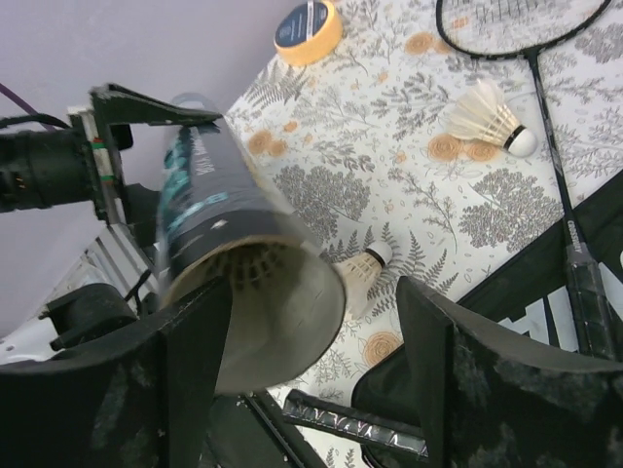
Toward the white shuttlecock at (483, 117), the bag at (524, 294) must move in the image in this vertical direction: up.
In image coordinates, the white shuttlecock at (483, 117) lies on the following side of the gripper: right.
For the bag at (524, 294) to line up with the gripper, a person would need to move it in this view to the left.
